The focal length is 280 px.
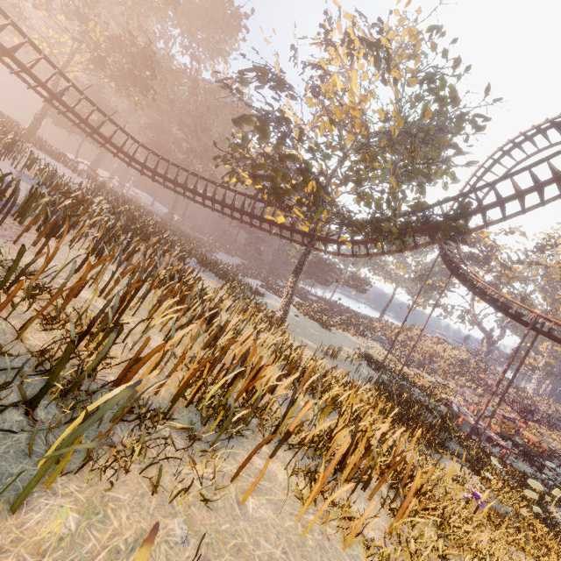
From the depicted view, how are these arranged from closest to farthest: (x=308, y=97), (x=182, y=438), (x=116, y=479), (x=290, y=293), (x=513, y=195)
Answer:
(x=116, y=479), (x=182, y=438), (x=308, y=97), (x=513, y=195), (x=290, y=293)

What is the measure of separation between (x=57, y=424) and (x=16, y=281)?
8.90 feet

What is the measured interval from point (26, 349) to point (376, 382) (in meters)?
18.3

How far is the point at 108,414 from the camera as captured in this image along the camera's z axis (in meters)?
3.36

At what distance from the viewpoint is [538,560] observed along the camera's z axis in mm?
8359

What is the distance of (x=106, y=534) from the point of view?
2.24m

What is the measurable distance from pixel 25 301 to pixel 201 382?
283 centimetres

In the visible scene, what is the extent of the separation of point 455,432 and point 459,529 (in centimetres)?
1166

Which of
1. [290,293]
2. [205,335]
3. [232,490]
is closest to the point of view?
[232,490]

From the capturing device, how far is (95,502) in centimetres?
240

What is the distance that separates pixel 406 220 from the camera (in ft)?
48.3

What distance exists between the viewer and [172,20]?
44719mm

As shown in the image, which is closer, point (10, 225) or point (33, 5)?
point (10, 225)

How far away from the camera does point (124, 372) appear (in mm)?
3705

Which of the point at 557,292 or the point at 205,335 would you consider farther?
the point at 557,292

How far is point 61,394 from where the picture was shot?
3.10 metres

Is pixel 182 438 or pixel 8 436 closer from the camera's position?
pixel 8 436

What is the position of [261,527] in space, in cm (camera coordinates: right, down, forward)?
(-22, 293, 333)

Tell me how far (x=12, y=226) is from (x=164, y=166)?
49.5 m

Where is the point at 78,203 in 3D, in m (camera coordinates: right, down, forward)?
(-7.39, -2.81, 10.27)

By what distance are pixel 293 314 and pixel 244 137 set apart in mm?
21336

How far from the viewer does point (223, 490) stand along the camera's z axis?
346 centimetres

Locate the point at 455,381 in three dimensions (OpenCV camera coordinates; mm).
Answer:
(27178, 15735, 43594)
